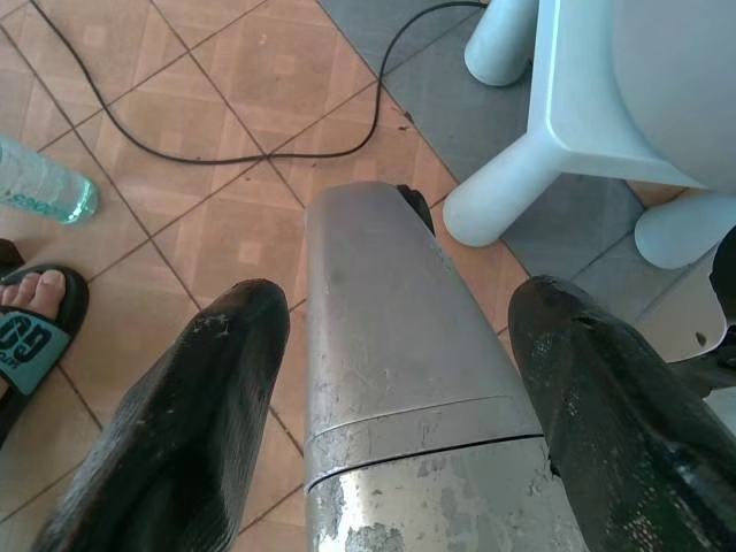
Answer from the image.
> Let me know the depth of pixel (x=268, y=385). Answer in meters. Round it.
0.09 meters
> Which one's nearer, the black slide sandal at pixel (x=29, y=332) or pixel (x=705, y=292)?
pixel (x=705, y=292)
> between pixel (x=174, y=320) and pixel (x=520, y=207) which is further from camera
pixel (x=174, y=320)
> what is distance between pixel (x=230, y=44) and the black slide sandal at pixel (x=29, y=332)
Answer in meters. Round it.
0.48 meters
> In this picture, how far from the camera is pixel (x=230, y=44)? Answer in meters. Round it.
0.69 meters
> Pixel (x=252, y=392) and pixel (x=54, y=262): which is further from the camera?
pixel (x=54, y=262)
